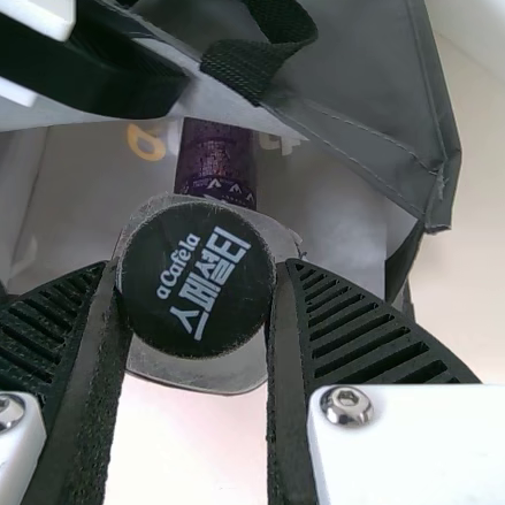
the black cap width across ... 0.04m
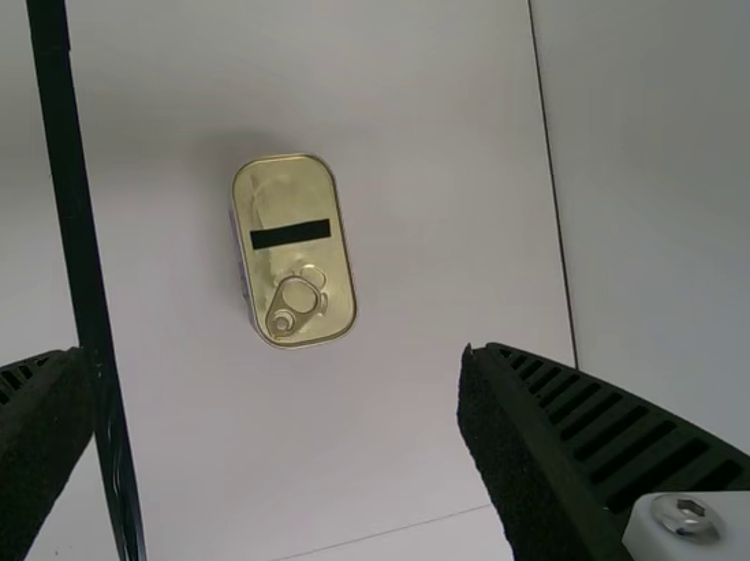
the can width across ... 0.06m
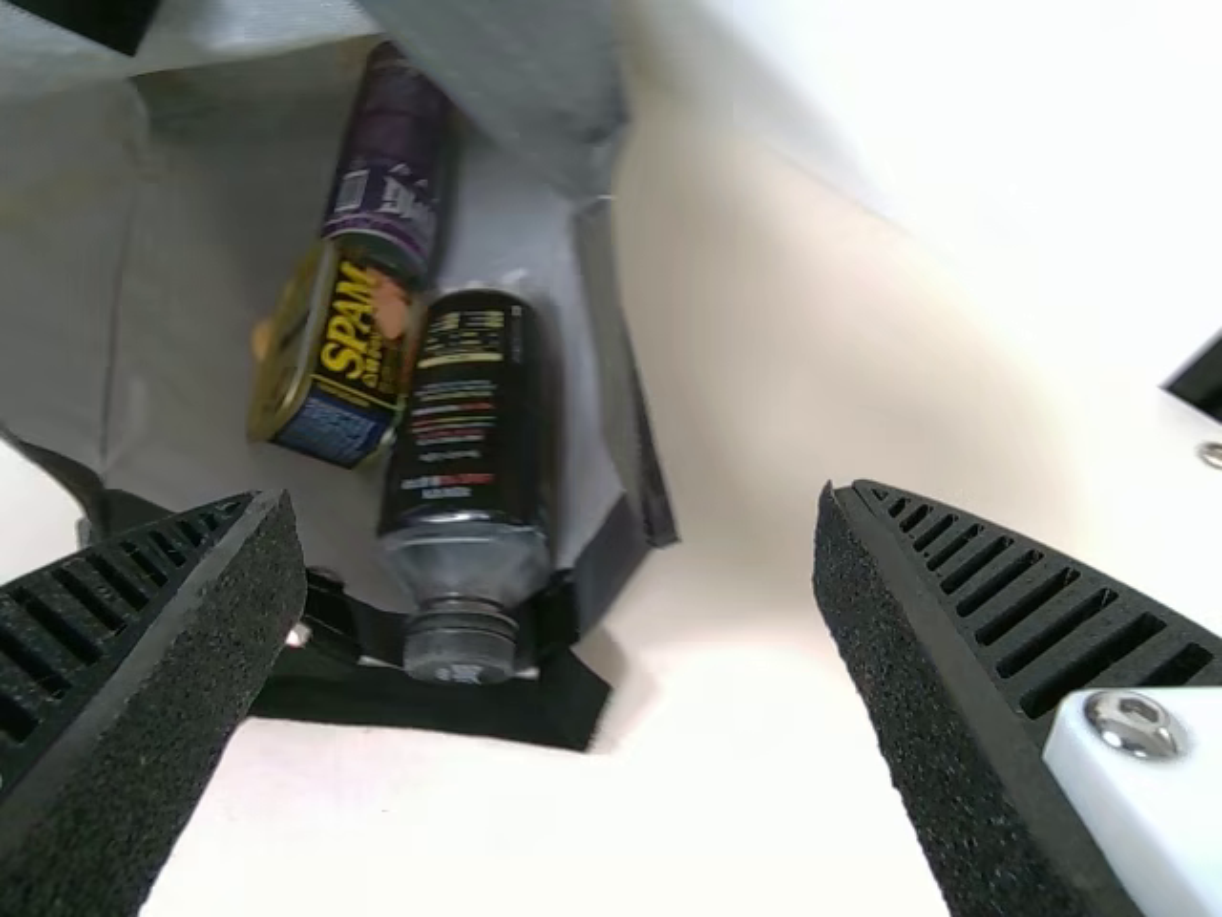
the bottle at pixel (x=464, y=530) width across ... 0.07m
